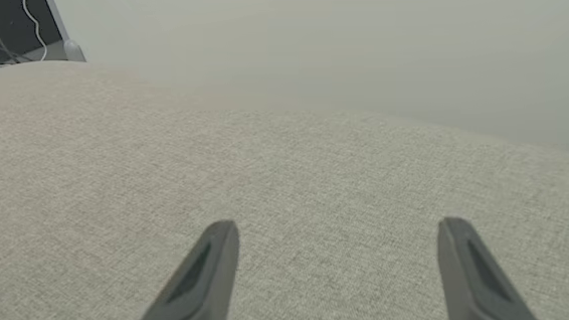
Q: Estimate how far point [1, 76] lies from point [287, 25] in the physical scene. (Unit: centimetres)
A: 34
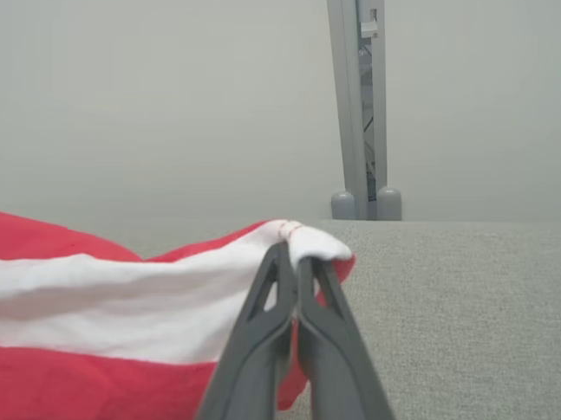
Q: Estimate how far point [305, 35] lies from point [459, 175] in the physical scene. (Unit: centimetres)
A: 31
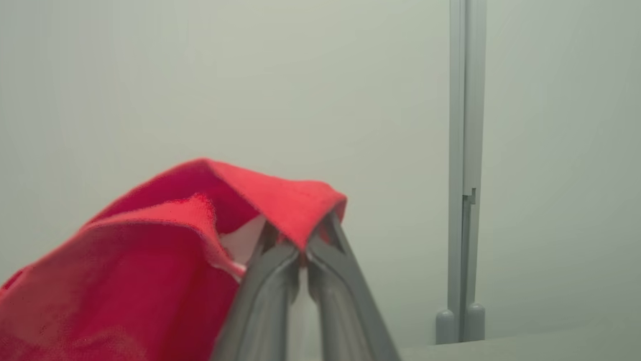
Q: Estimate how far point [629, 14] lies from point [440, 326] in the physical scene. (Unit: centimetres)
A: 73
